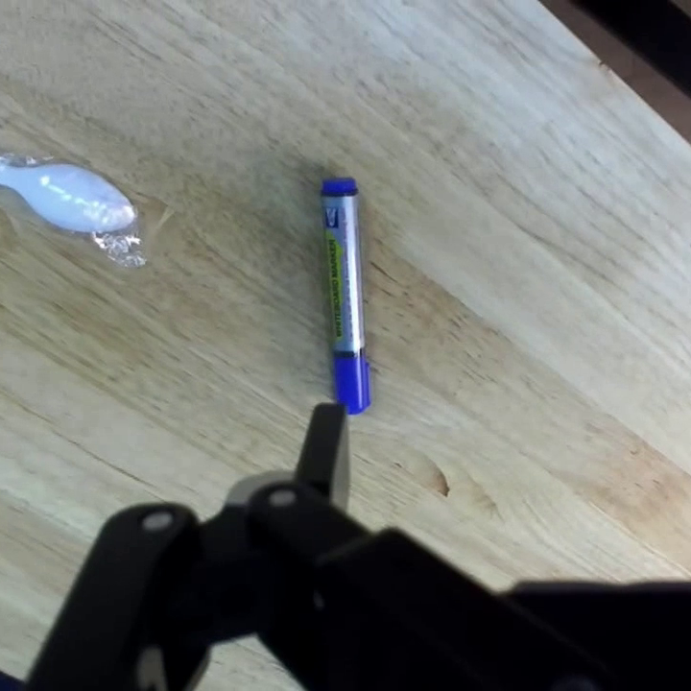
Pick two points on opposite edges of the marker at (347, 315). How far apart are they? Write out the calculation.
True size ≈ 12.8 cm
Edge pixels: (338, 179), (354, 413)
Size in the image = √((354 - 338)² + (413 - 179)²) = 235 px
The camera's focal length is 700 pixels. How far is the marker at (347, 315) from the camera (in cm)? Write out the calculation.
Depth = focal length × true size / size in the image = 700 × 12.8 / 235 = 38.1 cm
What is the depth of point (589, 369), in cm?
40.9
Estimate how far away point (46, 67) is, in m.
0.333
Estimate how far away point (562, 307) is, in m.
0.395
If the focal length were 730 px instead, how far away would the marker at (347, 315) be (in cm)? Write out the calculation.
Depth = focal length × true size / size in the image = 730 × 12.8 / 235 = 39.8 cm
